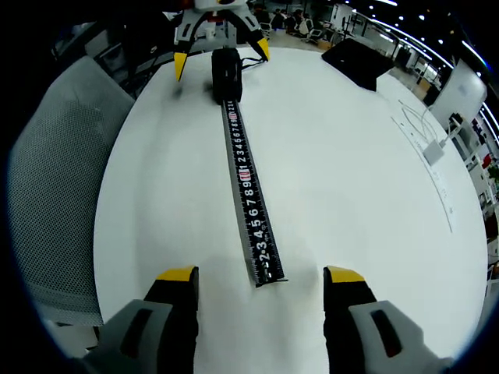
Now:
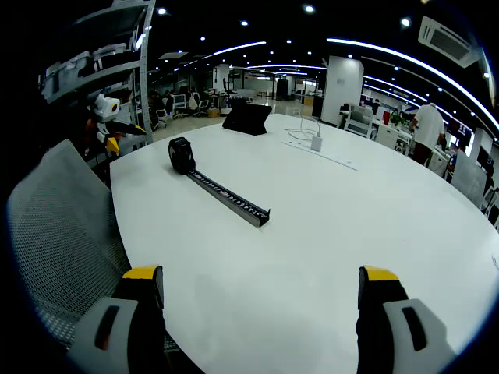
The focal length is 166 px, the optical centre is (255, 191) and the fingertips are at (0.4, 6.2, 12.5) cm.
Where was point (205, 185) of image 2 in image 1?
[229, 128]
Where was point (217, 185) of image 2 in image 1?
[244, 134]
